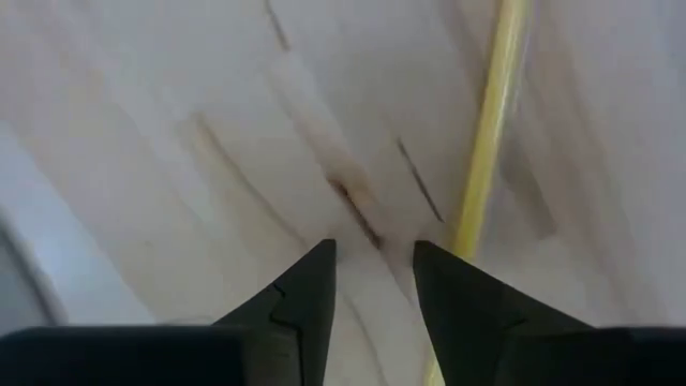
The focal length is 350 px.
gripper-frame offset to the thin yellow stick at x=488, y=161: 0.030 meters right, 0.030 meters up, 0.000 meters back
